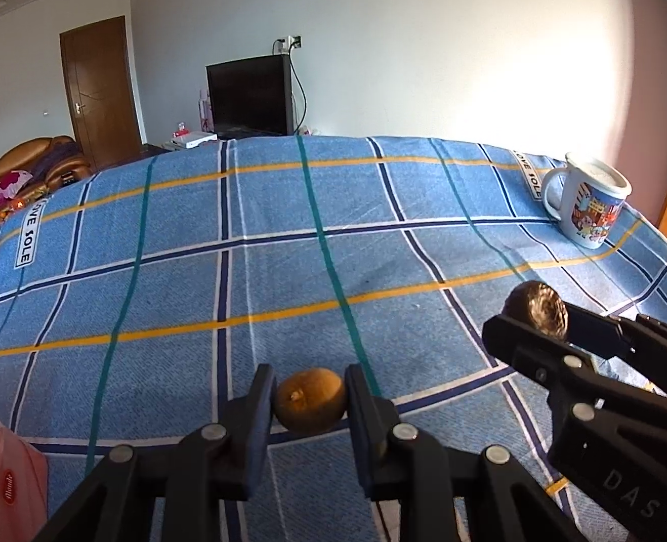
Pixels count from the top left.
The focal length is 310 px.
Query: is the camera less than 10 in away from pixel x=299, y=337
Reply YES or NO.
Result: YES
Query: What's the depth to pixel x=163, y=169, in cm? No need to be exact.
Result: 26 cm
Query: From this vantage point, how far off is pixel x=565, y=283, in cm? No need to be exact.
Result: 23 cm
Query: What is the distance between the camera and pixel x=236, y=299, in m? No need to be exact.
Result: 0.20 m
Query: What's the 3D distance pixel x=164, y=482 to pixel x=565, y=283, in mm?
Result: 314 mm
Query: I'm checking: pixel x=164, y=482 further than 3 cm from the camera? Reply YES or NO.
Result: YES
